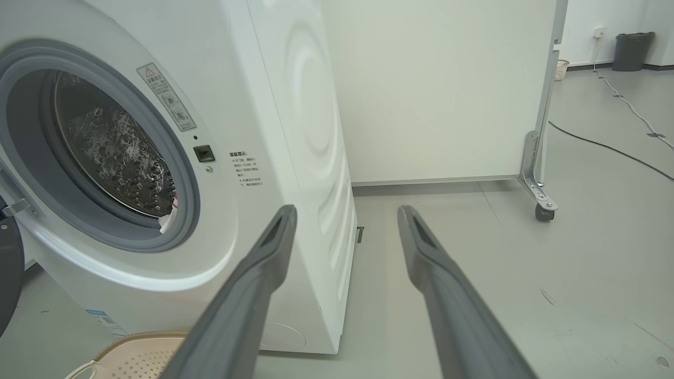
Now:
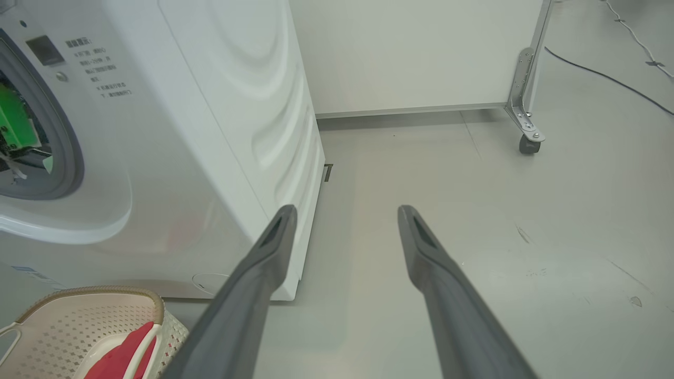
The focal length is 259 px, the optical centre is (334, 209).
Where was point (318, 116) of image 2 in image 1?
[353, 184]
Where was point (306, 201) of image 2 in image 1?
[345, 259]
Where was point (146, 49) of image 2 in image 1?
[277, 158]
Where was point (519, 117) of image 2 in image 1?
[532, 187]
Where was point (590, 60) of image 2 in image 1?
[594, 134]
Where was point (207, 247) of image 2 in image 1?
[276, 297]
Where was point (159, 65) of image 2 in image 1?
[281, 166]
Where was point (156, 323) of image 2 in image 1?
hidden
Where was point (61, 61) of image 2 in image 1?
[213, 160]
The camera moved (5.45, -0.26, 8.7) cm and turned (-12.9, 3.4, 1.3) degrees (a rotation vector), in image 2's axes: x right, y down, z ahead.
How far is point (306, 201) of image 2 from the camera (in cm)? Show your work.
Match in image 1: (345, 259)
Lens distortion: small
Corrected for the turn = (345, 259) rotated by (12.9, -3.4, -1.3) degrees = (330, 200)
Shift in x = 330 - 306 = 24 px
Pixels from centre = 330 - 334 = -4 px
Depth = (focal length * move right - pixels from centre * move ahead) / shift = (259 * 5.45 - (-4) * 8.7) / 24 = (1411.55 - (-34.8)) / 24 = 1446.35 / 24 = 60.3 cm
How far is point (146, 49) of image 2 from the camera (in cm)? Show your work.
Match in image 1: (277, 158)
Lens distortion: small
Corrected for the turn = (277, 158) rotated by (12.9, -3.4, -1.3) degrees = (254, 94)
Shift in x = 254 - 146 = 108 px
Pixels from centre = 254 - 334 = -80 px
Depth = (focal length * move right - pixels from centre * move ahead) / shift = (259 * 5.45 - (-80) * 8.7) / 108 = (1411.55 - (-696)) / 108 = 2107.55 / 108 = 19.5 cm
